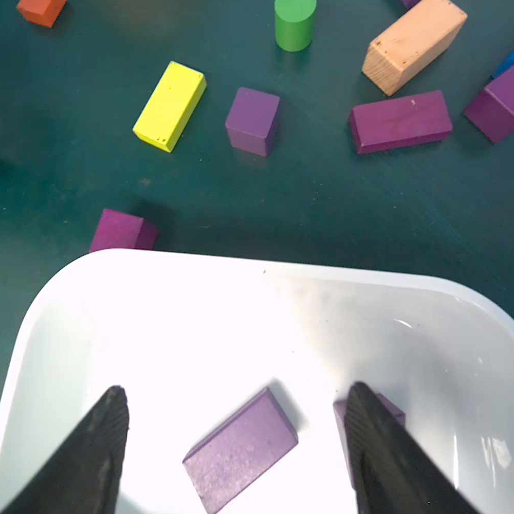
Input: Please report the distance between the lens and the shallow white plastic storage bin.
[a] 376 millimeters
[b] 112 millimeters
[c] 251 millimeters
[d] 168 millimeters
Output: d
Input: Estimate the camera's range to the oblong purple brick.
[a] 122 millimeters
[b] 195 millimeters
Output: b
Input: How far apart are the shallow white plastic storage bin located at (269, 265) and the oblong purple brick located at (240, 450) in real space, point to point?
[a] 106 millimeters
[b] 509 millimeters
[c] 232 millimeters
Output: a
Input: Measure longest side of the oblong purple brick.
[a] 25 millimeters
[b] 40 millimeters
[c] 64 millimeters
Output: c
